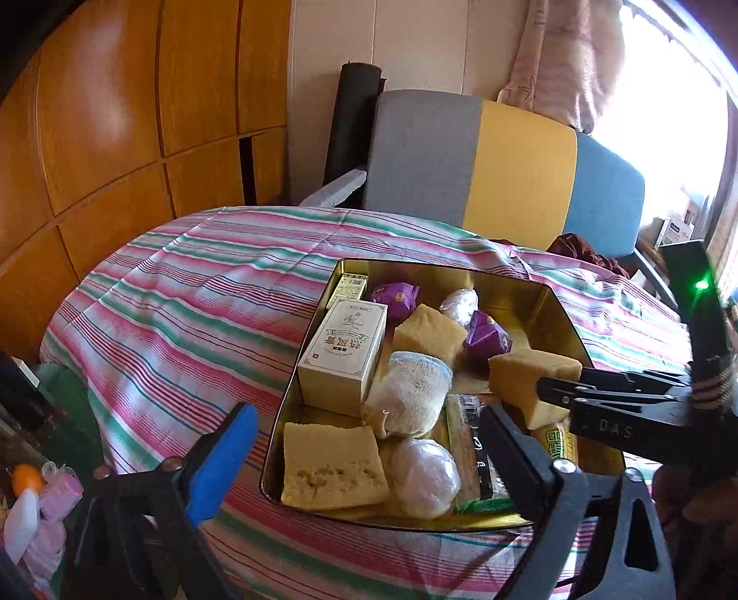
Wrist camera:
<question>the surface at [246, 151] further from lens than the surface at [175, 115]
Yes or no?</question>
<answer>Yes.</answer>
<question>Find which of the surface at [391, 441] and the surface at [278, 401] lies farther from the camera.</question>
<answer>The surface at [278, 401].</answer>
<question>When you look at this photo, can you tell me which of the two, the surface at [425, 282] or the surface at [248, 463], is positioned farther away from the camera that took it?</question>
<answer>The surface at [425, 282].</answer>
<question>Quick one: depth of the surface at [217, 535] (inches)?</question>
<answer>5.8 in.</answer>
<question>The surface at [175, 115] to the surface at [248, 463], how far (inches)?</question>
<answer>37.4 in.</answer>
<question>Roughly how far is the surface at [425, 282] from the surface at [391, 441] in the actual scene (inches)?</question>
<answer>8.2 in.</answer>
